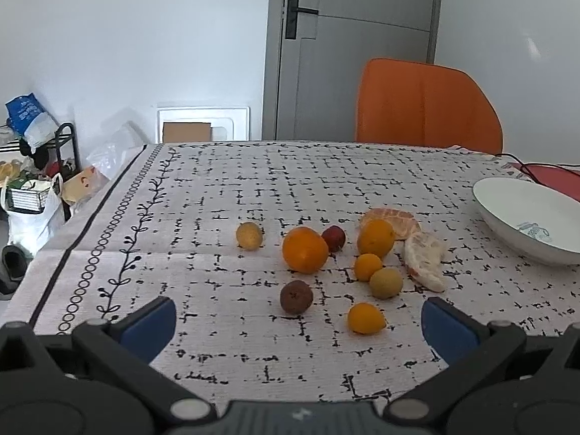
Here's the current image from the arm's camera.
The real-world width of the dark red plum is close to 1.1 inches.
Measured from the camera, the closer of the orange chair and the dark red plum is the dark red plum.
Measured from the camera, the patterned tablecloth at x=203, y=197 is 17.6 inches away.
From the look of it, the empty white bowl is 17.7 inches from the camera.
